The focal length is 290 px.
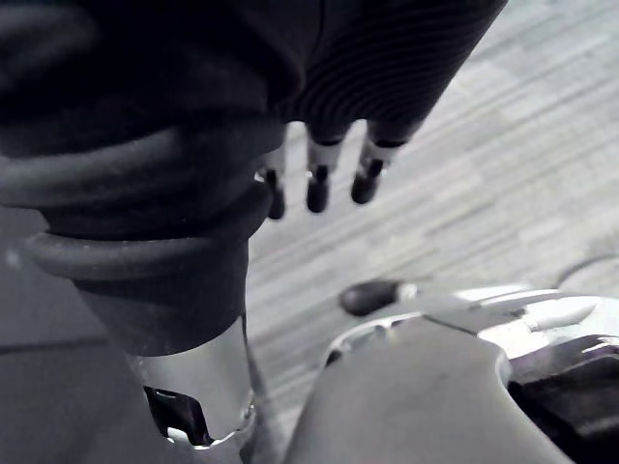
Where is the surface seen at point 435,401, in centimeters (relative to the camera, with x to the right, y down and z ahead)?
(5.6, 6.6, 12.2)

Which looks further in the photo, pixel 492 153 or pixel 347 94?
pixel 492 153

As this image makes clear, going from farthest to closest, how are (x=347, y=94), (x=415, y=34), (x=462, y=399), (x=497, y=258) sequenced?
(x=497, y=258) → (x=462, y=399) → (x=347, y=94) → (x=415, y=34)

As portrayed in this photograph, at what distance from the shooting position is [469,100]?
629 millimetres

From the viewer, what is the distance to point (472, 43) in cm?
7.5

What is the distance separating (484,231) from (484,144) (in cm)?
18.5

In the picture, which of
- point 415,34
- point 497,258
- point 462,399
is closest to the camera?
point 415,34

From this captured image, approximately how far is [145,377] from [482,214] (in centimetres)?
64.8

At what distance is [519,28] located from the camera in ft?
2.064

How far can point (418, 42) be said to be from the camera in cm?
7.1

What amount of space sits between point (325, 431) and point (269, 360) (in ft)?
1.703

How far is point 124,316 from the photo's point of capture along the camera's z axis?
0.065 meters

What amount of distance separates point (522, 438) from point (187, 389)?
11.2 cm

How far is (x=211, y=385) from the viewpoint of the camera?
3.24 inches

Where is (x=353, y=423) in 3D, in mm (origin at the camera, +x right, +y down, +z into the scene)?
(23, 78, 126)

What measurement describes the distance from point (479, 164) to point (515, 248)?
0.597ft

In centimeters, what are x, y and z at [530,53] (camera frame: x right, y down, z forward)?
(48.9, -40.4, 61.5)

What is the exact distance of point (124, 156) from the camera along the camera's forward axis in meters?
0.046

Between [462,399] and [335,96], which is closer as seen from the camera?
[335,96]

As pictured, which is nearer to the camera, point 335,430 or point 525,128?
point 335,430

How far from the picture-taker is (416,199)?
0.614 meters

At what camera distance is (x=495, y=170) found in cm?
58.9

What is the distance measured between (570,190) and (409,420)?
658 mm
